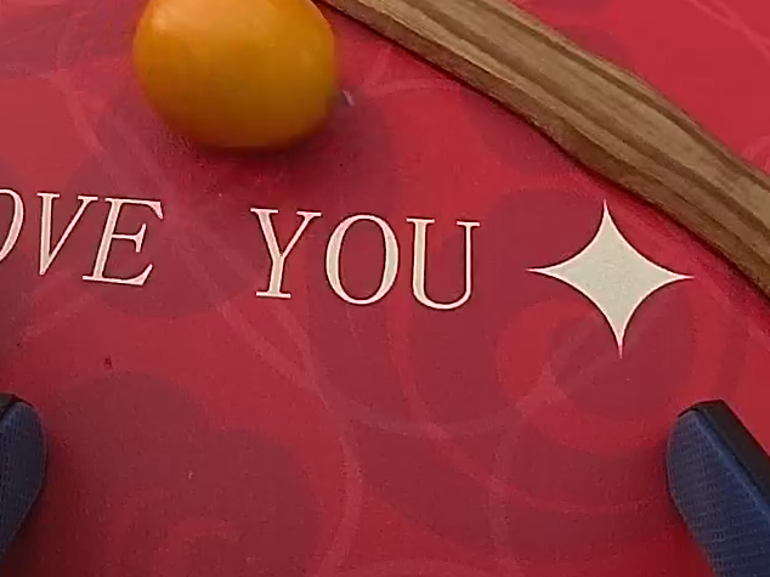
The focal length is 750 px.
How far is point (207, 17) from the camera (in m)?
0.120
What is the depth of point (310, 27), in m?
0.128
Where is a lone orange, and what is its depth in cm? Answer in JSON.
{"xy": [236, 52], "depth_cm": 12.1}
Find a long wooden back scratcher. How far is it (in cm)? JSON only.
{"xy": [466, 50], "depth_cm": 15.0}
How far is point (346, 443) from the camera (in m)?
0.113
